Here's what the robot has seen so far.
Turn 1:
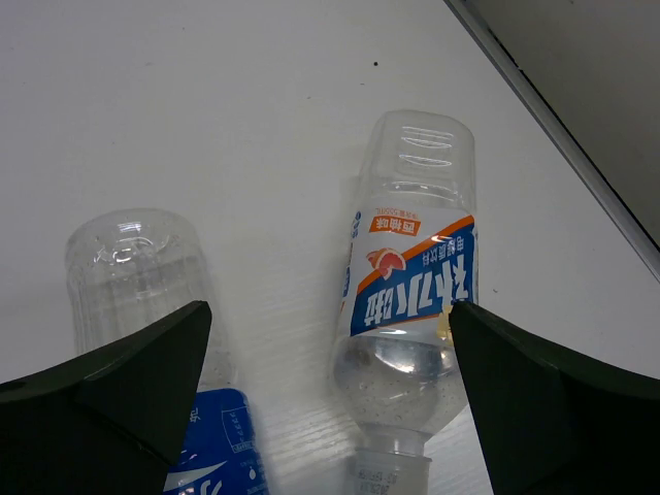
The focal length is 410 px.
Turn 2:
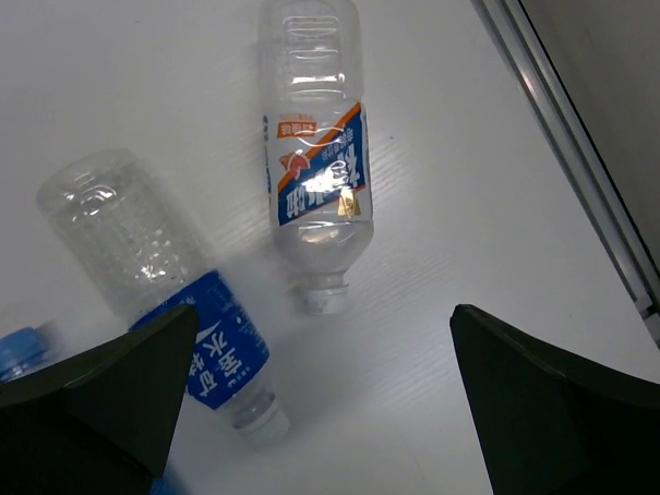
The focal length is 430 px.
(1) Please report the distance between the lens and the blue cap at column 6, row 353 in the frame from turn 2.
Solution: 25.0 cm.
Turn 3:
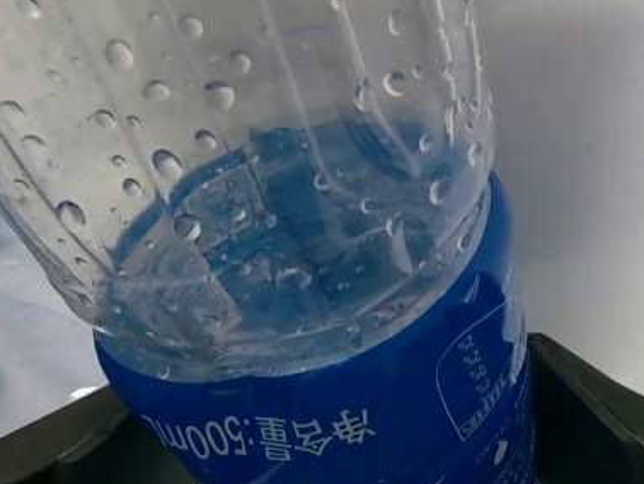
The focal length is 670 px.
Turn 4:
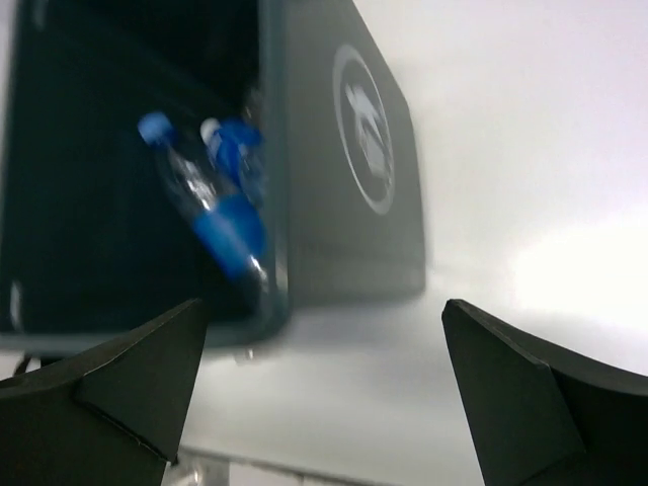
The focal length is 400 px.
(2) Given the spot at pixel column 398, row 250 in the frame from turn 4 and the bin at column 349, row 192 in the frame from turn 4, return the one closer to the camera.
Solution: The bin at column 349, row 192 in the frame from turn 4.
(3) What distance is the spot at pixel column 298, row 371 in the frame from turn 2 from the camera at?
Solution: 31.1 cm.
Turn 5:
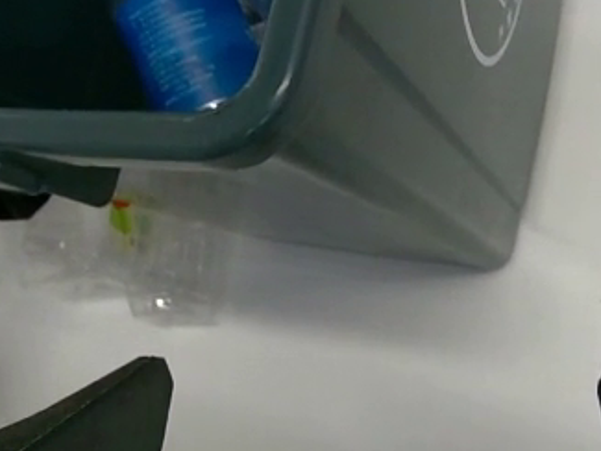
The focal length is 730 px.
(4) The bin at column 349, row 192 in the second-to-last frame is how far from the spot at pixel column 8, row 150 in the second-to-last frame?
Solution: 27.3 cm.
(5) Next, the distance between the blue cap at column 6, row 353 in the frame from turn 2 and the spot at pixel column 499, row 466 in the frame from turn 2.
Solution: 27.3 cm.
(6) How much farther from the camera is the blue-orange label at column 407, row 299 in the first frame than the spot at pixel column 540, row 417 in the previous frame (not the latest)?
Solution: 9.0 cm.
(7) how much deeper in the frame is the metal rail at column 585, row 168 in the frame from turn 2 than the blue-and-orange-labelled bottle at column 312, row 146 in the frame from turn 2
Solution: 10.2 cm.
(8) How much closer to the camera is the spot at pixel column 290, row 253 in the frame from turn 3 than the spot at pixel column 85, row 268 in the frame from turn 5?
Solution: 55.7 cm.
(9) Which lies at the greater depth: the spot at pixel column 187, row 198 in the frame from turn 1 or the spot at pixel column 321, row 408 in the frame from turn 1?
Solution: The spot at pixel column 187, row 198 in the frame from turn 1.
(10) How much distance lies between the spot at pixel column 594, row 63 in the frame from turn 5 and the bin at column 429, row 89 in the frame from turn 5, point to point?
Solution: 25.9 cm.
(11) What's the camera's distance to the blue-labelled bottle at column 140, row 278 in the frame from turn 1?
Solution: 23.6 cm.
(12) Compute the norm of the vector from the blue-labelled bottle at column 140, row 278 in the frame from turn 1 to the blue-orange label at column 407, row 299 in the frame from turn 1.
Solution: 15.9 cm.
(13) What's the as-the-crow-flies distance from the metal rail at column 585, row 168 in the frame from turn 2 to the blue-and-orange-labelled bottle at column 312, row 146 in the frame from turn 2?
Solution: 24.2 cm.
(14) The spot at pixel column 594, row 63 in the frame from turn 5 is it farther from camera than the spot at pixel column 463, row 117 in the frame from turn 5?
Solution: Yes.
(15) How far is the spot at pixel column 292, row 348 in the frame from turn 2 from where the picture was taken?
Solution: 31.0 cm.
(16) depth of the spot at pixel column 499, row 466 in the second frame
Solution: 11.0 cm.
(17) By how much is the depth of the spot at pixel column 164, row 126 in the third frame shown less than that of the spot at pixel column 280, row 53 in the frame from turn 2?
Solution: 18.2 cm.
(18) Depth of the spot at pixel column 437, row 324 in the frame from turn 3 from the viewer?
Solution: 7.8 cm.
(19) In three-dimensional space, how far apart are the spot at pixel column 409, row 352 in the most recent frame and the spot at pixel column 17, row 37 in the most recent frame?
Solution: 29.4 cm.
